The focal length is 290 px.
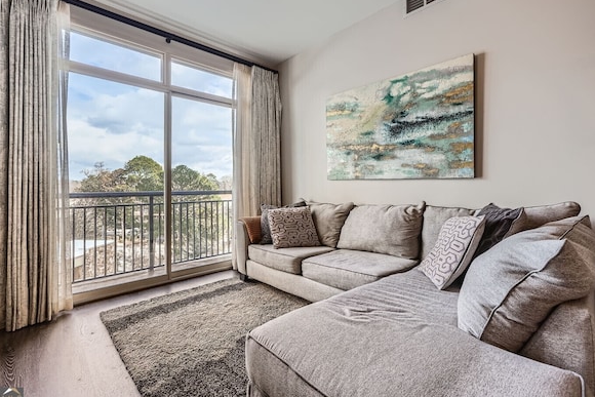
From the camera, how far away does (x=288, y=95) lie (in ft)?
12.5

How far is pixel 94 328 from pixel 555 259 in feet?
8.67

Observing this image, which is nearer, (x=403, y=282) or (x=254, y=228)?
(x=403, y=282)

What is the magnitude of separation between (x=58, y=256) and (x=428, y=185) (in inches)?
124

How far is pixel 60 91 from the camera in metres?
2.24

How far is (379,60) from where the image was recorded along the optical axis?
2.83m

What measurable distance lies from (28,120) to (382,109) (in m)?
2.95

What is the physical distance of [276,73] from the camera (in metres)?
3.88

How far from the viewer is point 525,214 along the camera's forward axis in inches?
66.8

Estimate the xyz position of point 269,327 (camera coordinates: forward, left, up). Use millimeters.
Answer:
(1164, 116, -519)

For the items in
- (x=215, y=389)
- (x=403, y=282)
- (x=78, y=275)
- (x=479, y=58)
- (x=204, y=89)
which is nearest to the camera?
(x=215, y=389)

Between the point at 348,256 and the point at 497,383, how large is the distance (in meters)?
1.65

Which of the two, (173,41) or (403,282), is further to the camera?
(173,41)

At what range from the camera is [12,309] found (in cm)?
201

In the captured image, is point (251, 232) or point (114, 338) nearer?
point (114, 338)

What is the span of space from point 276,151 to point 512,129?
2.53 metres

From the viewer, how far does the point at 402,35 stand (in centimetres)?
265

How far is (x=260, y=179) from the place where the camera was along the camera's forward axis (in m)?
3.68

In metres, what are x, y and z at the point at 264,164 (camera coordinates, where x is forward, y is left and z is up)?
(3.72, 0.44, 0.45)

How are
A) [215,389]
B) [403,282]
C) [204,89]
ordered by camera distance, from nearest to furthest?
1. [215,389]
2. [403,282]
3. [204,89]

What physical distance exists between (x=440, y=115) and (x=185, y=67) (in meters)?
2.72

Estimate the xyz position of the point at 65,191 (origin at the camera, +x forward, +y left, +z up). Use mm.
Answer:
(2260, 1903, 61)

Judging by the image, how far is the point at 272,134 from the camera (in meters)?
3.78
